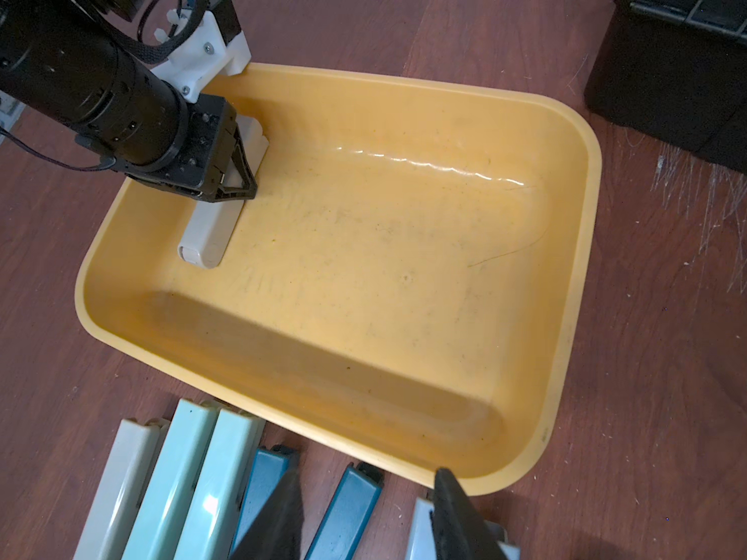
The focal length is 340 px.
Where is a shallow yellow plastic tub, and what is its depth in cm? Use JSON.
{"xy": [381, 318], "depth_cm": 28.2}
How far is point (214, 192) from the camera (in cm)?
26.6
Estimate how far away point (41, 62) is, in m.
0.17
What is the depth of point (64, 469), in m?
0.30
